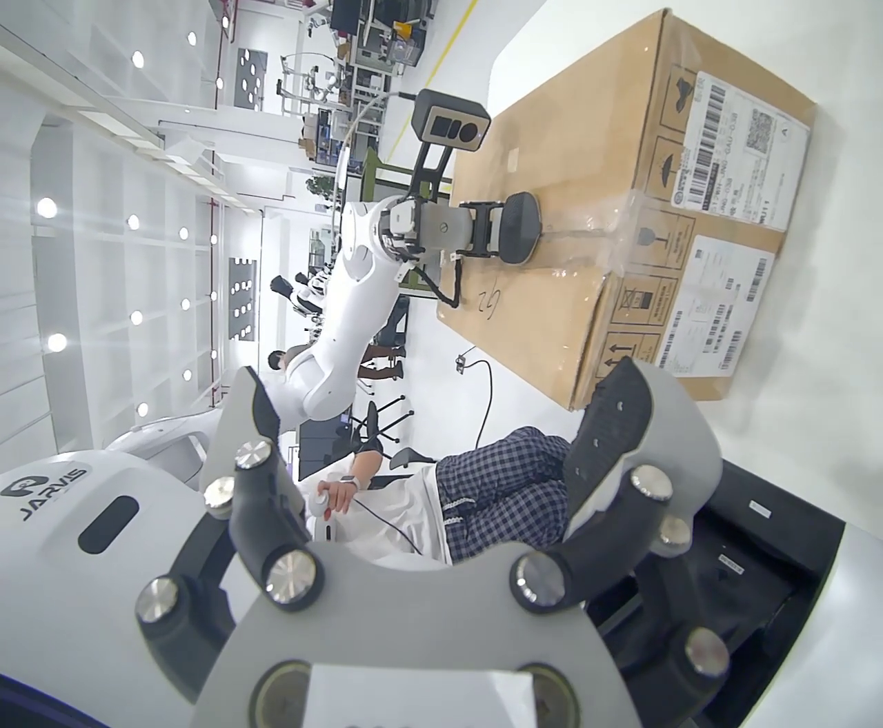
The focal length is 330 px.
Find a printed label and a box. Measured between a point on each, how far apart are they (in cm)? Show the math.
Printed label: at (743, 155), depth ~ 18.9 cm
Box: at (660, 155), depth ~ 17.7 cm
Gap across the image ~ 7.1 cm
Depth gap = 18.9 - 17.7 = 1.2 cm
Straight-line distance = sqrt(gap across the image**2 + depth gap**2) = sqrt(7.1**2 + 1.2**2) = 7.2 cm
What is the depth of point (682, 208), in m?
0.191
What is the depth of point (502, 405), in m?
1.744
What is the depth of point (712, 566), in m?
0.522
